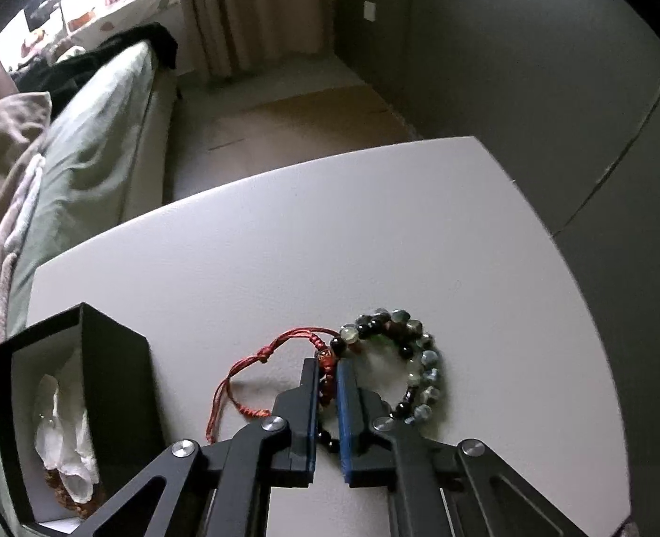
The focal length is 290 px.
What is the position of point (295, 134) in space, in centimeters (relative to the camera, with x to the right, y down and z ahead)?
(-11.7, -46.4, 92.1)

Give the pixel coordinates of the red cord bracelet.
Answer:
(272, 370)

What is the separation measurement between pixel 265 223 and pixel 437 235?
110mm

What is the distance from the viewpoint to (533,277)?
0.158 metres

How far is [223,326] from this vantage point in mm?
151

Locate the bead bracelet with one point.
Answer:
[404,360]

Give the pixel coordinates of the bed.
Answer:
[88,144]

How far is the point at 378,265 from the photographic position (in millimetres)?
166

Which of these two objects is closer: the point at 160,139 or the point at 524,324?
the point at 524,324

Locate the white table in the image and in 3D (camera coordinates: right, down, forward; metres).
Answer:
(277, 257), at (-0.031, -0.007, 0.170)

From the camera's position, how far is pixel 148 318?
0.501ft

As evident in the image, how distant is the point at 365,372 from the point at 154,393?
12.0 centimetres

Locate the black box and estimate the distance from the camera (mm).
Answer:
(112,389), 95 mm

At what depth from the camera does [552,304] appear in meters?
0.149

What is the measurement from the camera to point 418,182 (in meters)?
0.196

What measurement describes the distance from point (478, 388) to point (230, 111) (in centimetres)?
125.5

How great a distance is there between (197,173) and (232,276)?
849mm

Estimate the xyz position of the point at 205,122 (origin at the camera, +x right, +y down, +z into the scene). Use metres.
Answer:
(-0.504, -0.609, 1.003)

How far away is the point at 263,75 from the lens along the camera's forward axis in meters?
1.175

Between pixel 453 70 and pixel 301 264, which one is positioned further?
pixel 453 70

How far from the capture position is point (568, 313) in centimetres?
14.5

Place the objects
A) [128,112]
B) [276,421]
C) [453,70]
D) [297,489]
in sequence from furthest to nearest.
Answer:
[453,70]
[128,112]
[297,489]
[276,421]
